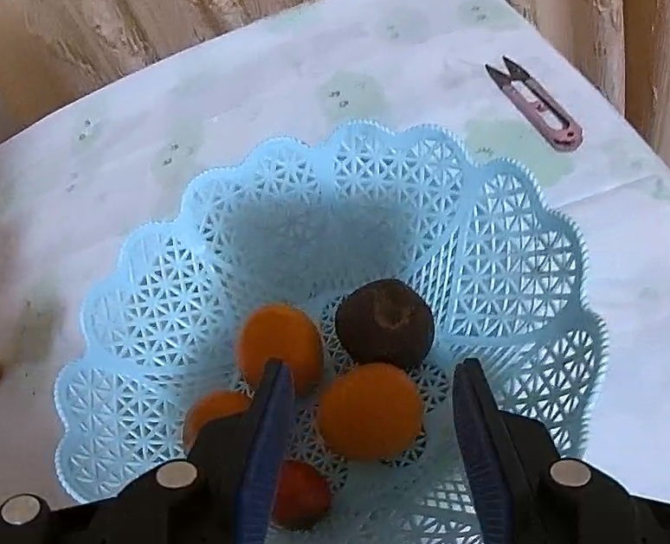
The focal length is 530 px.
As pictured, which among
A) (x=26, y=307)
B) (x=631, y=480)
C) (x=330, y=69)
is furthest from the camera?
(x=330, y=69)

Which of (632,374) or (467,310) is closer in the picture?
(632,374)

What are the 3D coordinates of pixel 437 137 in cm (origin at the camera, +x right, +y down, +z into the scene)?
(4.3, -5.7, 21.7)

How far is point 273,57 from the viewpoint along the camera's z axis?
1.376 feet

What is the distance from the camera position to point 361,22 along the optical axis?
410 mm

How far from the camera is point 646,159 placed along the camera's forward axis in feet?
0.79

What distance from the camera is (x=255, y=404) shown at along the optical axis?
0.10 m

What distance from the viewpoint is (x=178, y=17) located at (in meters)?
0.69

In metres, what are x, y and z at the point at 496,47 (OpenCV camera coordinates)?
(0.112, -0.157, 0.335)

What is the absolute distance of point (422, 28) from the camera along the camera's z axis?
1.233ft

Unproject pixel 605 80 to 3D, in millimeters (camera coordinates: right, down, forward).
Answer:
(433, -307, 735)

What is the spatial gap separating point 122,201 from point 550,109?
0.982 feet

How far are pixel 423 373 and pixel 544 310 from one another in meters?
0.06

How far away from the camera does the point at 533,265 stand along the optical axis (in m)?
0.19

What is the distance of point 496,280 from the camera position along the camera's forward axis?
0.674 feet

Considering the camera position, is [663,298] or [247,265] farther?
[247,265]

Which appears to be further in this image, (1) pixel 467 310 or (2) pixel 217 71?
(2) pixel 217 71

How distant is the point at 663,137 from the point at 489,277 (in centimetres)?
83.1

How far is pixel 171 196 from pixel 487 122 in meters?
0.21

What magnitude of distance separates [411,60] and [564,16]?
512mm

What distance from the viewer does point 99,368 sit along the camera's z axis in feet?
0.72

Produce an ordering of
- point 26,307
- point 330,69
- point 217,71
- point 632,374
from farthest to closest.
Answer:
1. point 217,71
2. point 330,69
3. point 26,307
4. point 632,374

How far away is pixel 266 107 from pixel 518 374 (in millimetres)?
274
